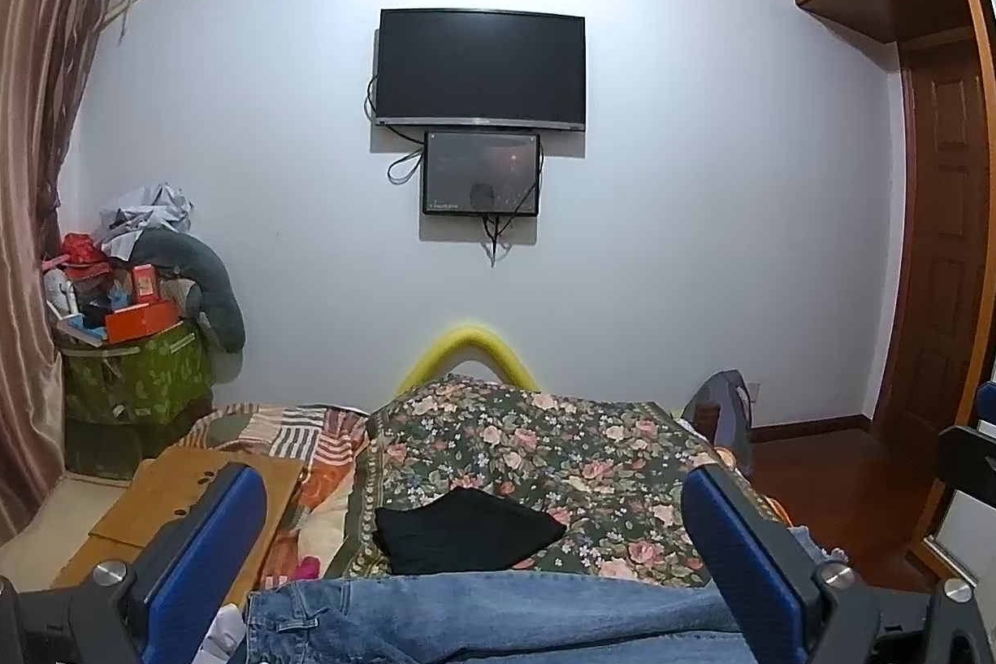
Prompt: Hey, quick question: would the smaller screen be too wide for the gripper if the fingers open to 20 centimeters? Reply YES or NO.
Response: YES

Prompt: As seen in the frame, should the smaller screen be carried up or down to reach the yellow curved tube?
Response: down

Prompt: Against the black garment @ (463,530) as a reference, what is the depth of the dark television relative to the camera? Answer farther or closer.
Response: farther

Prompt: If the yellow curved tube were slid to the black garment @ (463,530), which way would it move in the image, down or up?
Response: down

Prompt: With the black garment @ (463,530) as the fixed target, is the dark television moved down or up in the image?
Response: down

